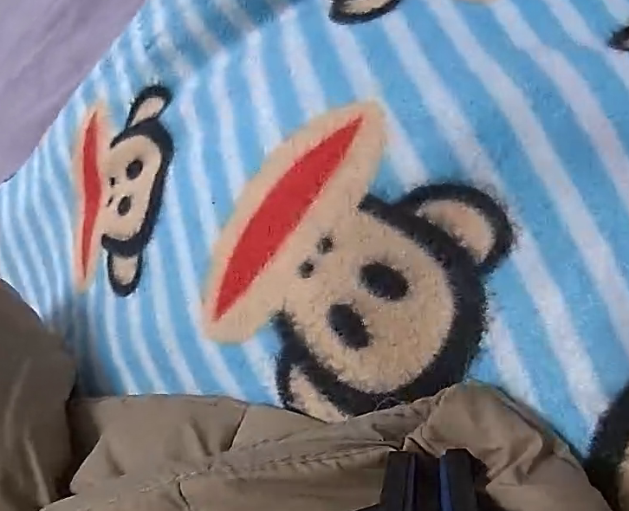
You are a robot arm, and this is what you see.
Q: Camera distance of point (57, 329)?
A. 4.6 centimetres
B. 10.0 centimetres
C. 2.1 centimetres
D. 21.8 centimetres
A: D.
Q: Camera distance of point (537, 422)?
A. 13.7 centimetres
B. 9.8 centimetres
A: B.
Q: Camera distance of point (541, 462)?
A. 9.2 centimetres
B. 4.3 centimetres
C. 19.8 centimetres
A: A.
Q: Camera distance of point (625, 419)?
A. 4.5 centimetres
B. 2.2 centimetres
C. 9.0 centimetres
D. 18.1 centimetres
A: C.
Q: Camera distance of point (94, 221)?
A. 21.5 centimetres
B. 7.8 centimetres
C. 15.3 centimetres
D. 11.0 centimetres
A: A.
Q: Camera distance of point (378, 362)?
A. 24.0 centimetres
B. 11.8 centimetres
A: B.
